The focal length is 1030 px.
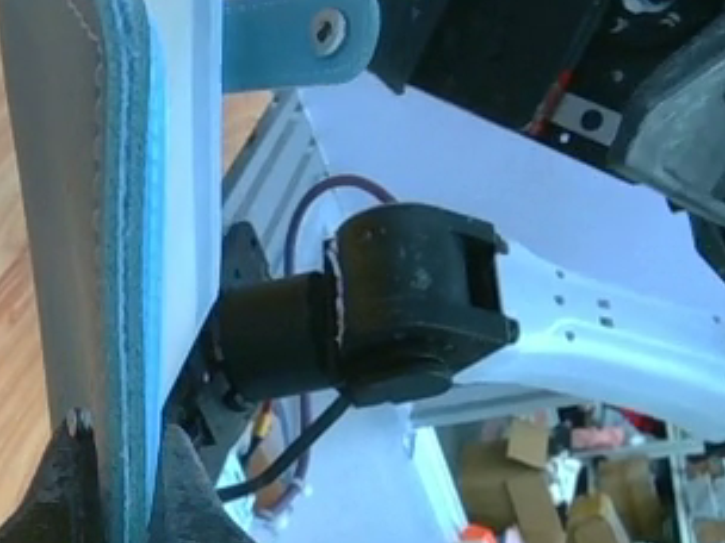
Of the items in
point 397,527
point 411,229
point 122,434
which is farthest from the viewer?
point 397,527

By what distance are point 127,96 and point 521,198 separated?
2.479 ft

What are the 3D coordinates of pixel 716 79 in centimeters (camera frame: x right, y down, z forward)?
(6.9, -3.8, 22.7)

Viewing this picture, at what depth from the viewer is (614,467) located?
4.947m

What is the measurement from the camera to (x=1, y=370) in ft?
1.233

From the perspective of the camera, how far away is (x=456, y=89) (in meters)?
0.311

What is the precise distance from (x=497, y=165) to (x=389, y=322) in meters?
0.375

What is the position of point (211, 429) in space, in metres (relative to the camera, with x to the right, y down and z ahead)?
(-0.075, 0.078, 0.505)

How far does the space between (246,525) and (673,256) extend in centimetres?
44.0

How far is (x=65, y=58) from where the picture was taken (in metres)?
0.105

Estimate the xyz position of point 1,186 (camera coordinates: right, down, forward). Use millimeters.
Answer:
(-146, -35, 403)

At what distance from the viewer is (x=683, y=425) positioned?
1.953ft

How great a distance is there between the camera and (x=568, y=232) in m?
0.845

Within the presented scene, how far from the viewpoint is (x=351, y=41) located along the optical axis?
0.247 m

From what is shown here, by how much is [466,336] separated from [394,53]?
0.212 meters

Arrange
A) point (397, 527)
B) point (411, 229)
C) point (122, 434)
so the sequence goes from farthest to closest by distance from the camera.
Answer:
point (397, 527) > point (411, 229) > point (122, 434)

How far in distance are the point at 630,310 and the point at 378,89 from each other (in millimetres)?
330

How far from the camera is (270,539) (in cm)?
57.6

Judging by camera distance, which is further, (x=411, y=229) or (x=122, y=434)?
(x=411, y=229)

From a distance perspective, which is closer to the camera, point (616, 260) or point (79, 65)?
point (79, 65)

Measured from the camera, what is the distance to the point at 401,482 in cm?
83.9

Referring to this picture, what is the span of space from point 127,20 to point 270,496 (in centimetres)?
50.7
